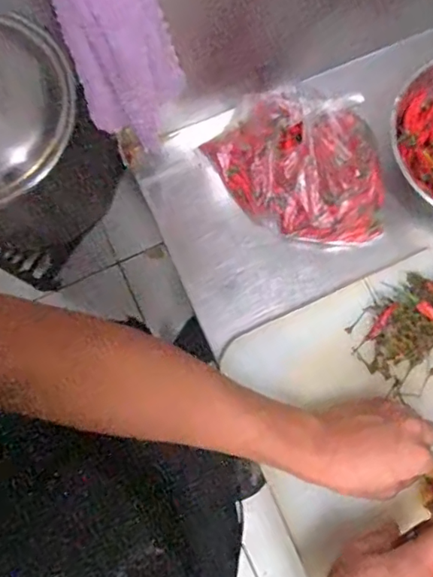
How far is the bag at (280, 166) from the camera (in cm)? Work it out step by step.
Endpoints: (199, 149), (376, 149)
Actual size ≈ 18.0 cm
Size in the image = 376 − 199 = 177 px
Focal length ≈ 540 px
Distance = focal length × actual size / size in the image = 540 × 18.0 / 177 = 54.9 cm
